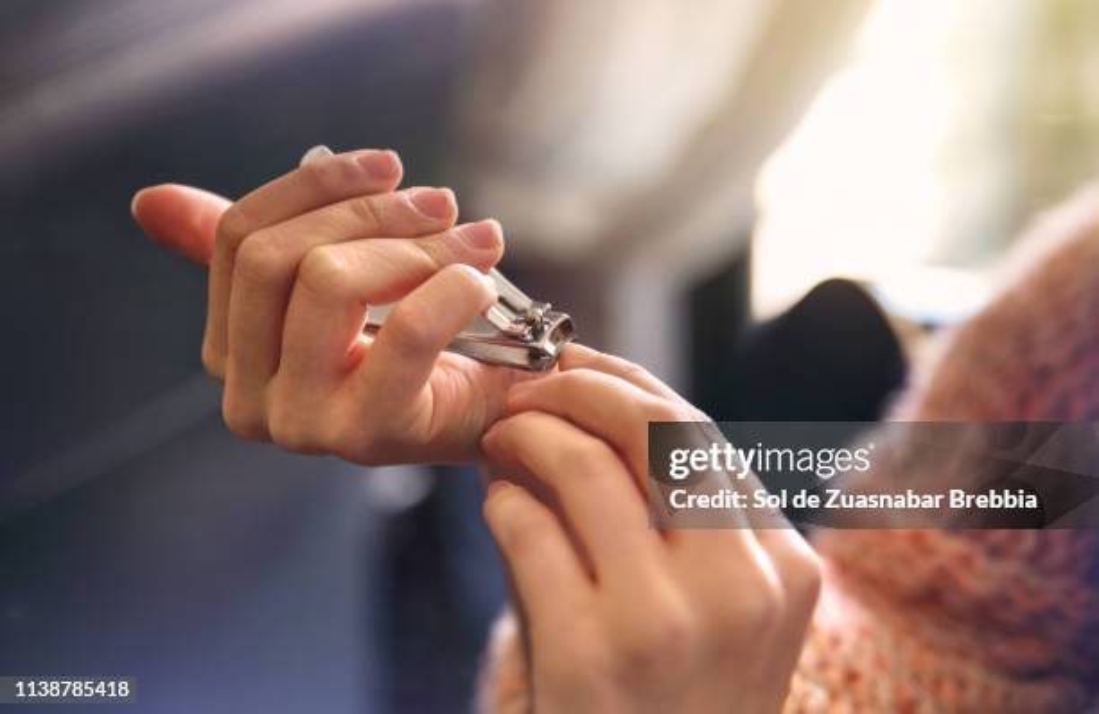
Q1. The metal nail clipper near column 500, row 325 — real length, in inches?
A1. 3.1 inches

